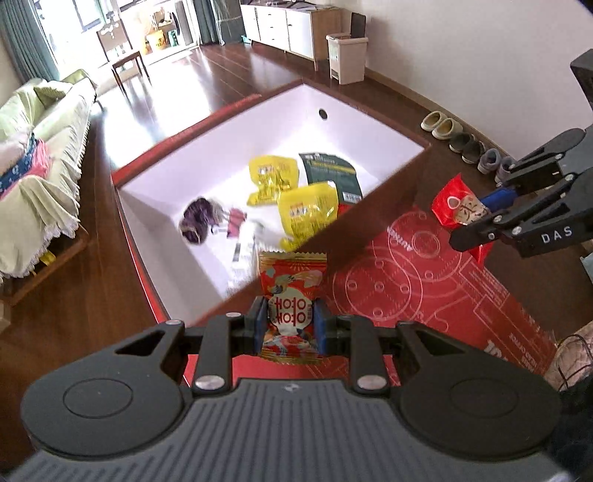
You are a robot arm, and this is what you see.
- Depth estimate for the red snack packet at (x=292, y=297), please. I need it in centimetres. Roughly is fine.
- I'd estimate 15 centimetres.
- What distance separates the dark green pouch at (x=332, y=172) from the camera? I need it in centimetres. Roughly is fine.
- Roughly 41 centimetres from the viewpoint.
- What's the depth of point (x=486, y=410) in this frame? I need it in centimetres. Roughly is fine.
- The depth is 4 centimetres.
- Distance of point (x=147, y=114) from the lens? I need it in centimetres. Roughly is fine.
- I'd estimate 206 centimetres.
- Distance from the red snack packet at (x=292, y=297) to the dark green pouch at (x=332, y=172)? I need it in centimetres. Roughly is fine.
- Looks like 30 centimetres.
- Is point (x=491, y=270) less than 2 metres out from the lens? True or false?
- True.
